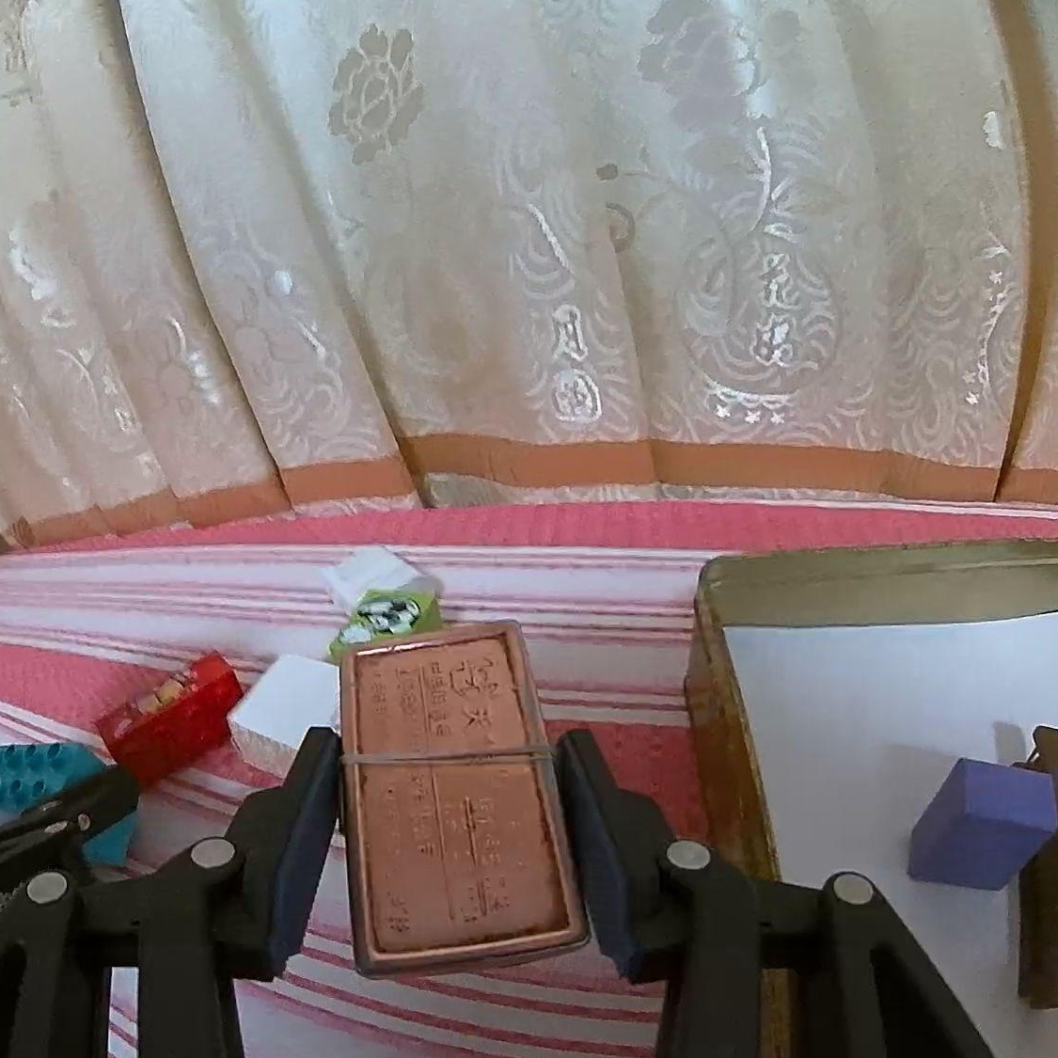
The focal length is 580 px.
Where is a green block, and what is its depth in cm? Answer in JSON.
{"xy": [384, 613], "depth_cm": 23.3}
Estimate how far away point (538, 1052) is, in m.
0.12
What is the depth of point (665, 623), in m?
0.24
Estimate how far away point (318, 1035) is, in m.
0.13
